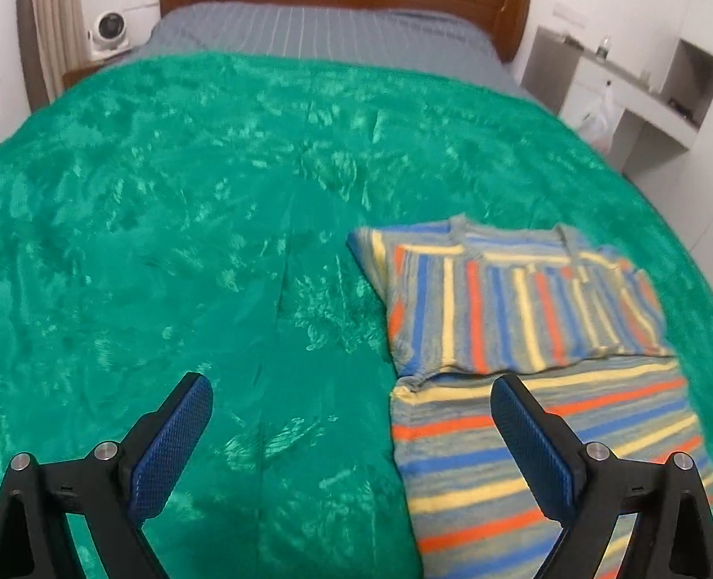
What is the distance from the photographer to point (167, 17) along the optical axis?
1.010 meters

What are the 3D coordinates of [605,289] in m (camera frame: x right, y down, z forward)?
(0.291, 0.003, 0.330)

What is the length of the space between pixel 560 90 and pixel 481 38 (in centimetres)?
47.6

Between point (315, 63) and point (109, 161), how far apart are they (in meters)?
0.637

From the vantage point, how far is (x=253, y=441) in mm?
192

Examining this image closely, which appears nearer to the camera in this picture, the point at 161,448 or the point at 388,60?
the point at 161,448

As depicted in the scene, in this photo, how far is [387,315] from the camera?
264 mm

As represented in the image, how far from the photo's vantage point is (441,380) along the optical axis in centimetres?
23.2

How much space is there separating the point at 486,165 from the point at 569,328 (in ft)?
0.994

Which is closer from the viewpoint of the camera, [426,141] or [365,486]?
[365,486]

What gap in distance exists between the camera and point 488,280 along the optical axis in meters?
0.311

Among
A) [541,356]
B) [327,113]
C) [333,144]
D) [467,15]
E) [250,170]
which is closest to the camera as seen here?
[541,356]

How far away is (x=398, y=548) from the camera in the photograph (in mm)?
161

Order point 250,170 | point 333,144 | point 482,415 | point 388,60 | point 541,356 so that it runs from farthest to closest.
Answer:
point 388,60
point 333,144
point 250,170
point 541,356
point 482,415

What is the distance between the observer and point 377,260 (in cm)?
28.7

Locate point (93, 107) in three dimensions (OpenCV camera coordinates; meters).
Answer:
(-0.529, -0.362, 0.474)

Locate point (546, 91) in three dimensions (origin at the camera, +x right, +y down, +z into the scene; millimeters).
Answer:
(1001, -1021, 1393)

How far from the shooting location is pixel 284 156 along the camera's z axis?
40.4cm

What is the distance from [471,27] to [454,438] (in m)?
1.676

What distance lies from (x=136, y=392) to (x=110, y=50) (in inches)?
77.18

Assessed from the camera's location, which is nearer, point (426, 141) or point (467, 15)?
point (426, 141)

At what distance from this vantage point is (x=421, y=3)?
117.8cm

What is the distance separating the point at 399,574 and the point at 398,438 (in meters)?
0.090
